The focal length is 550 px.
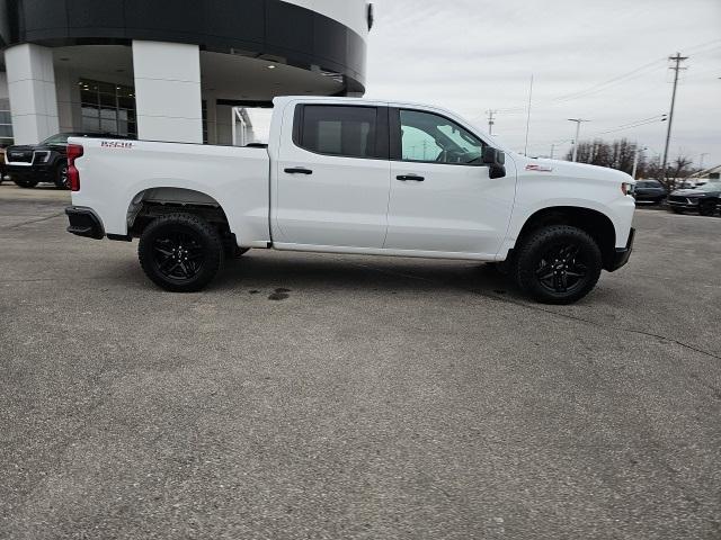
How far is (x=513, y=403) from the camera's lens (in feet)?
11.6

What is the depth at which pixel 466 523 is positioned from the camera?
2.38 m

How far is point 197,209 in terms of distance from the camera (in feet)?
19.6

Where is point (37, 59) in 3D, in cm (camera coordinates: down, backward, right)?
(-720, -1870, -1100)

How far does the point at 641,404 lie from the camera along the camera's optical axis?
3.60m

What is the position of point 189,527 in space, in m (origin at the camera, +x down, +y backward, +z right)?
(1.08, -2.30, -0.72)

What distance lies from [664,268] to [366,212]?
216 inches

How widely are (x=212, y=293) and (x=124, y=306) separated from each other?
0.92 m

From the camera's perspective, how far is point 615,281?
23.9 ft

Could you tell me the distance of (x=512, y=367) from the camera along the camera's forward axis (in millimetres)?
4129

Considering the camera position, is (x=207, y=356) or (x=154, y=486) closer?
(x=154, y=486)

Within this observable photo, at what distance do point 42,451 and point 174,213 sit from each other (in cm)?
339

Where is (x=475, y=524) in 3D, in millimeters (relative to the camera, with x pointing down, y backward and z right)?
(1106, -2379, 500)

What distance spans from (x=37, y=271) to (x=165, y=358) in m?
3.55

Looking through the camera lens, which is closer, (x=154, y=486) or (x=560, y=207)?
(x=154, y=486)

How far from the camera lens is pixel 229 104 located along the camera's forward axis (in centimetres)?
3375

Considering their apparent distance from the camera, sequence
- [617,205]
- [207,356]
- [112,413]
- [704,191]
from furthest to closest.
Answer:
1. [704,191]
2. [617,205]
3. [207,356]
4. [112,413]

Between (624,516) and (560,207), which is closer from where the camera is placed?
(624,516)

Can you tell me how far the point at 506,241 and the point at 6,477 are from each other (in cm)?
473

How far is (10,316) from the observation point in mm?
4859

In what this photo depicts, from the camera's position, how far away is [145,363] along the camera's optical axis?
3.94 meters

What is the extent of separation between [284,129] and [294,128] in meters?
0.11

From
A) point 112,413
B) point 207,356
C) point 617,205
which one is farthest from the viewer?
point 617,205
